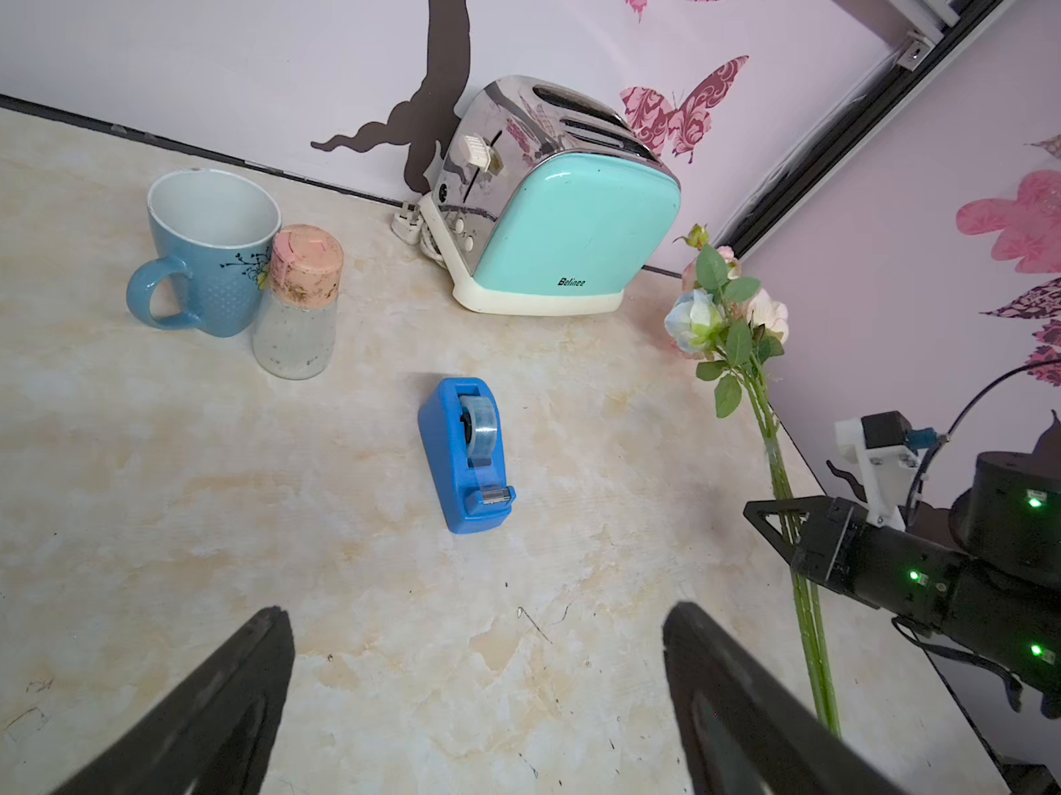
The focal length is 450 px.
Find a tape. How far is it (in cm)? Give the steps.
Pixel: (479, 418)
Opposite edges: (475, 396), (487, 465)
Apparent size = sqrt((487 - 475)^2 + (465 - 396)^2) = 70 px
Real size ≈ 5.5 cm
Depth = focal length * real size / apparent size = 450 * 5.5 / 70 = 35.4 cm
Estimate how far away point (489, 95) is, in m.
0.465
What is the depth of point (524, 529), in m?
0.396
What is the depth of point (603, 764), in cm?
31.6
